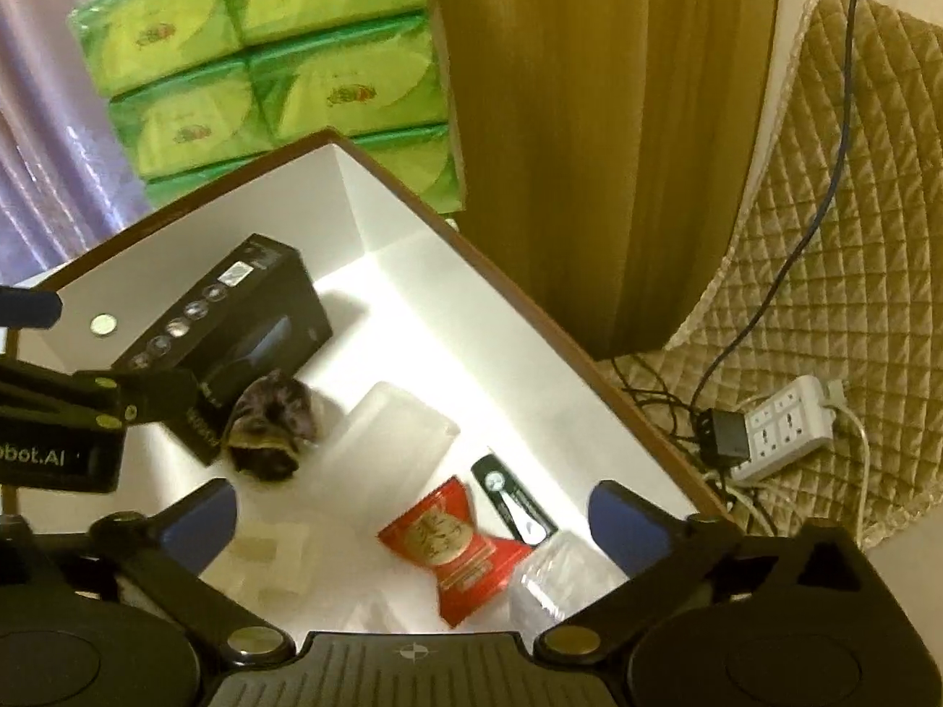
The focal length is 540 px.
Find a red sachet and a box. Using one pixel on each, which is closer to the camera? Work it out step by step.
Red sachet: pixel (436, 535), depth ~ 25.0 cm
Box: pixel (247, 319), depth ~ 30.5 cm
Comparison: 25.0 < 30.5
Closer to the camera: red sachet
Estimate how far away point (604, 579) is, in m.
0.172
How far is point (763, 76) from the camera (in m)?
0.511
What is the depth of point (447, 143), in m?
0.375
